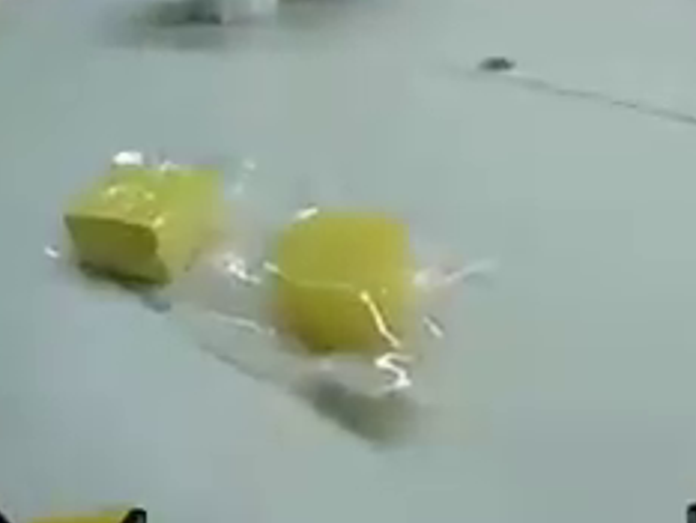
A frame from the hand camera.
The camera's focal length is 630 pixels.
To pick up the yellow silicone block seen at [345, 276], how wide is it across? Measure in cm. Number only. 6.9
